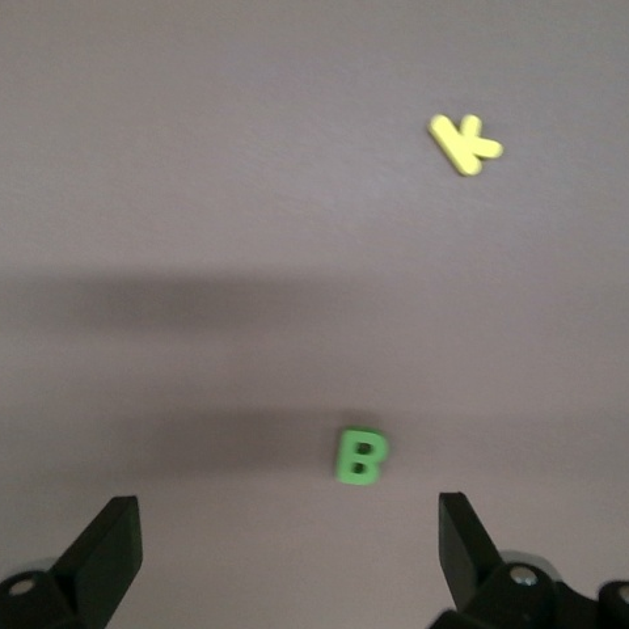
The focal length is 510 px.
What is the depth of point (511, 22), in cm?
24.9
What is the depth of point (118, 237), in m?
0.257
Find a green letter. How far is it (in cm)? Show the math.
Location: (363, 448)
Edges: (338, 453), (384, 459)
Size in the image = √((384 - 338)² + (459 - 453)²) = 46 px
Actual size ≈ 2.5 cm
Depth = focal length × actual size / size in the image = 510 × 2.5 / 46 = 27.7 cm
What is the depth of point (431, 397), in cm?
27.9
